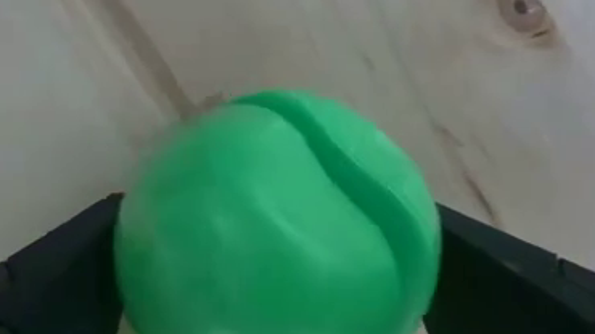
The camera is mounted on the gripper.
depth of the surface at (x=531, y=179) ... 4.6 in
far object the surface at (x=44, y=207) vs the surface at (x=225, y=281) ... The surface at (x=44, y=207)
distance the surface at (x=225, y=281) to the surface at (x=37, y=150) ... 2.5 in
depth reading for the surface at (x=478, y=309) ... 3.4 in
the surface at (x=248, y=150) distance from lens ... 3.1 in
